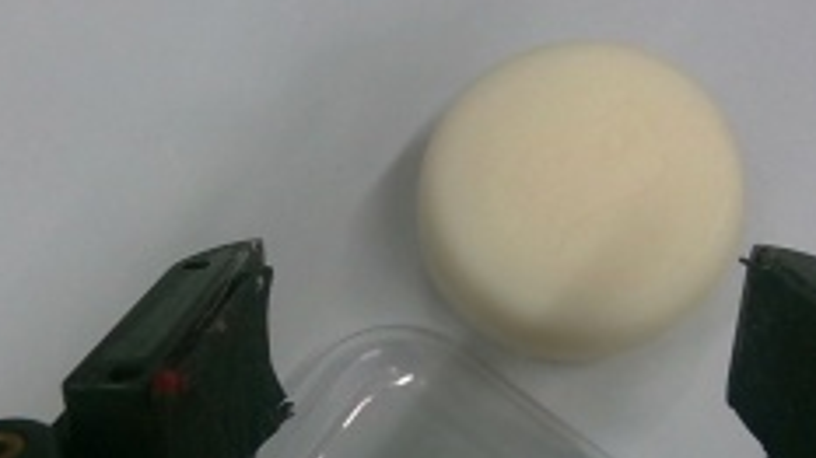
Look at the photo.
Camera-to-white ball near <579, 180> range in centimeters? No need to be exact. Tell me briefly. Looks like 15 cm.
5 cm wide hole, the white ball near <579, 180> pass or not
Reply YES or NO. NO
